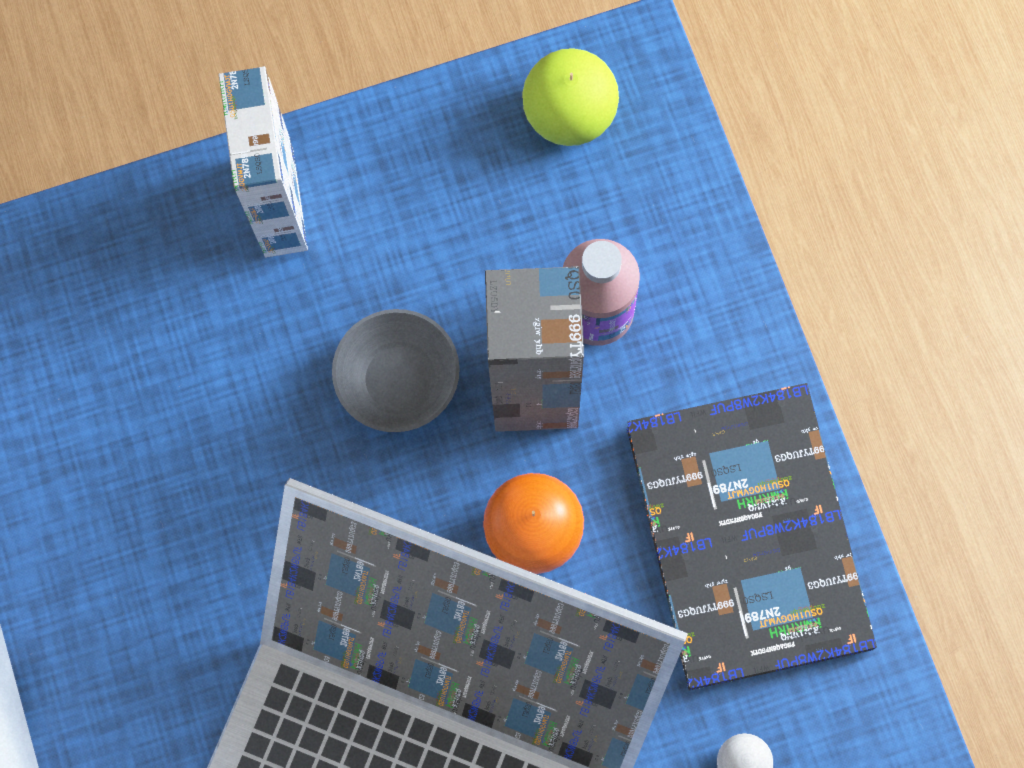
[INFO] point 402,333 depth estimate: 1.55 metres.
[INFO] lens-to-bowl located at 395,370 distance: 1.55 metres.
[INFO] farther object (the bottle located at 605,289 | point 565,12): Point 565,12.
